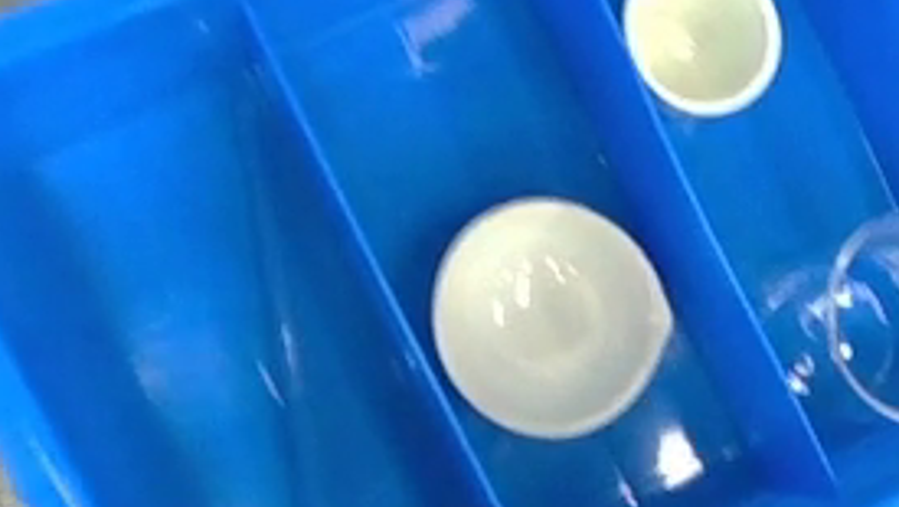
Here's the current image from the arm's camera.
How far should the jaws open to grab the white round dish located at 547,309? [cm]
6.6
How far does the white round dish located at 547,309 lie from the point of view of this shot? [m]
0.359
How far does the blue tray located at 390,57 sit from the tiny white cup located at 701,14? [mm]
90
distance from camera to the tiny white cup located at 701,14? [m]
0.363
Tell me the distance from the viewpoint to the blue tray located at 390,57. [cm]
37.0
